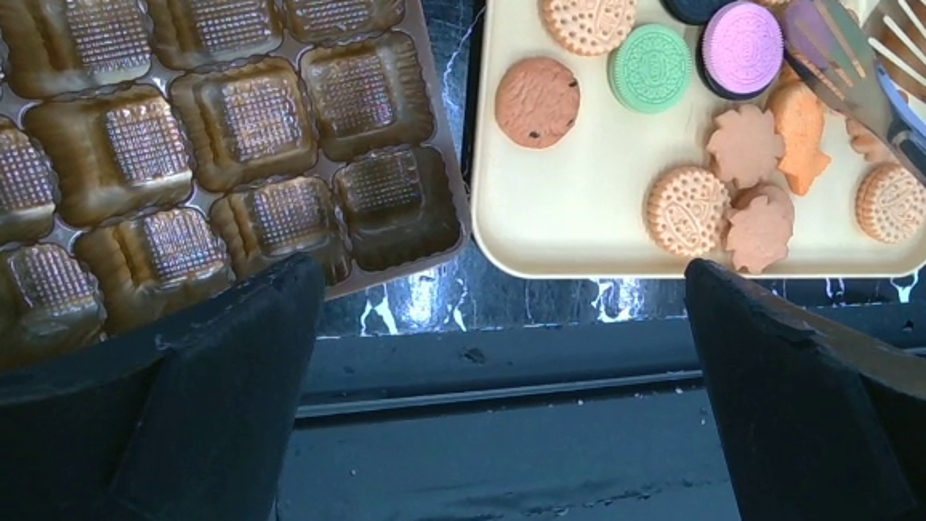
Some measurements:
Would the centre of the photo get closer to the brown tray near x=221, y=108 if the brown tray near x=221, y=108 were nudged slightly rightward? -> yes
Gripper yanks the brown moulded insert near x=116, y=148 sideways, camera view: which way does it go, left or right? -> right
